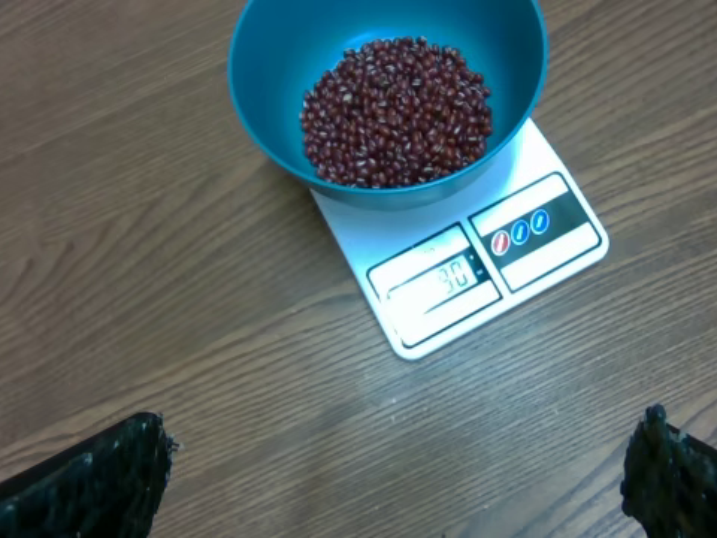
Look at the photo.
(1) How far ahead of your fingertips is the blue bowl at (295,35), counting only the way the gripper faces?
A. 0.70 m
B. 0.26 m
C. 0.43 m
Solution: B
(2) wrist cam: the blue bowl at (295,35) above or below the jaws' center line, how far
A. up: 0.07 m
B. down: 0.07 m
Solution: A
(3) How far does the hand need to go straight ahead to be even with the white scale at (451,259)?
A. 0.10 m
B. 0.02 m
C. 0.05 m
D. 0.20 m
Solution: D
(4) Determine the left-right offset of the blue bowl at (295,35) from the fingertips.
A. left: 0.07 m
B. right: 0.07 m
Solution: A
(5) Is the white scale at (451,259) on the gripper's right or left side?
A. right
B. left
Solution: A
